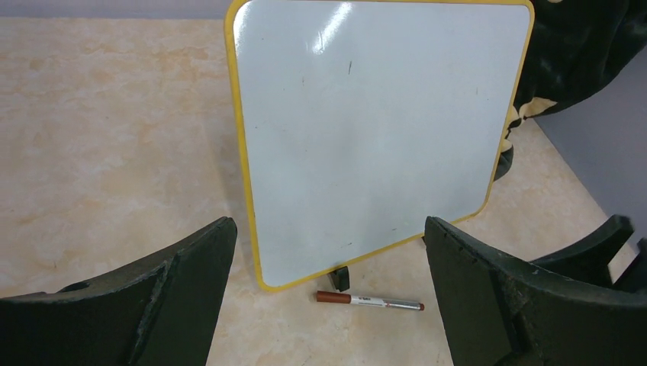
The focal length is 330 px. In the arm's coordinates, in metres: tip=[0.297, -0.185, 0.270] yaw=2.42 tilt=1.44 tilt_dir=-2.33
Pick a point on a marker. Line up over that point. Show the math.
Marker: pixel (336, 297)
Spot straight below the gripper: (264, 322)
Error right in the picture ≈ 0.078 m
Error up in the picture ≈ 0.029 m
Picture right, in the arm's axes = (cos(yaw), sin(yaw)) = (cos(2.42), sin(2.42)) = (-0.751, 0.661)
Picture up, in the arm's axes = (-sin(yaw), cos(yaw)) = (-0.661, -0.751)
Move = error right × picture right + error up × picture up = 0.078 × (-0.751, 0.661) + 0.029 × (-0.661, -0.751) = (-0.078, 0.030) m
New position = tip + move = (0.297, -0.185) + (-0.078, 0.030) = (0.219, -0.155) m
Distance to move = √((-0.078)² + 0.030²) = 0.084 m
Lined up already (within 0.02 m)? 0.084 ≥ 0.02, so no
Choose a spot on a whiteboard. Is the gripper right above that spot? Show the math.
Whiteboard: pixel (374, 83)
Spot straight below the gripper: (264, 322)
Error right in the picture ≈ 0.059 m
Error up in the picture ≈ 0.176 m
Picture right, in the arm's axes = (cos(yaw), sin(yaw)) = (cos(2.42), sin(2.42)) = (-0.751, 0.661)
Picture up, in the arm's axes = (-sin(yaw), cos(yaw)) = (-0.661, -0.751)
Move = error right × picture right + error up × picture up = 0.059 × (-0.751, 0.661) + 0.176 × (-0.661, -0.751) = (-0.161, -0.093) m
New position = tip + move = (0.297, -0.185) + (-0.161, -0.093) = (0.136, -0.278) m
Distance to move = √((-0.161)² + (-0.093)²) = 0.186 m
Lined up (within 0.02 m)? 0.186 ≥ 0.02, so no
